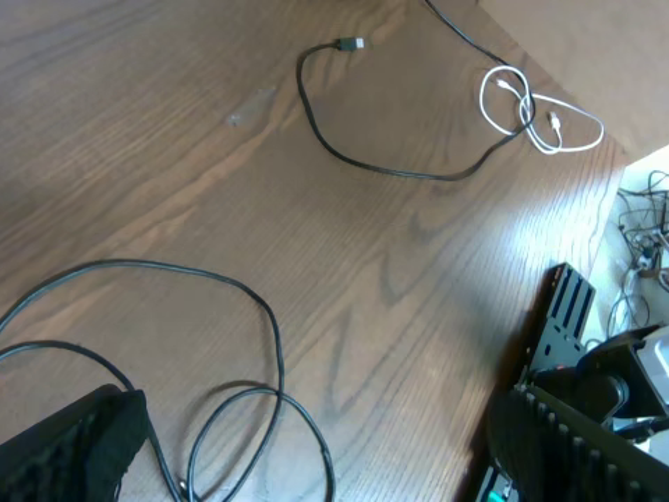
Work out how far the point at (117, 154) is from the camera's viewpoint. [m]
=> 0.420m.
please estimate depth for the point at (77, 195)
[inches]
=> 15.4in.
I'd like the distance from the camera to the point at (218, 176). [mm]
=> 458mm.
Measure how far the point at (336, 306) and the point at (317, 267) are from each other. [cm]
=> 4.5cm.
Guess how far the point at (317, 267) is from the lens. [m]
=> 0.472m.
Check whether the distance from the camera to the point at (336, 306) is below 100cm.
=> Yes.
